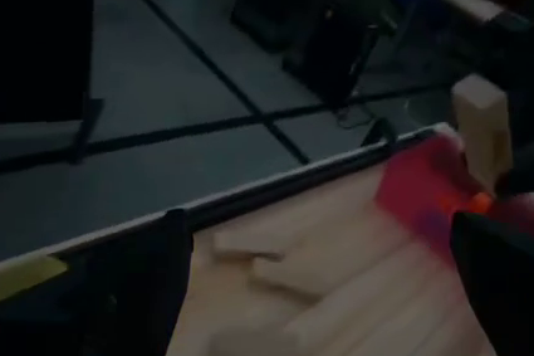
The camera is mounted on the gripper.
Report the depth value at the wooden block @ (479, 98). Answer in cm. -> 19.1
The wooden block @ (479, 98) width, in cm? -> 2.3
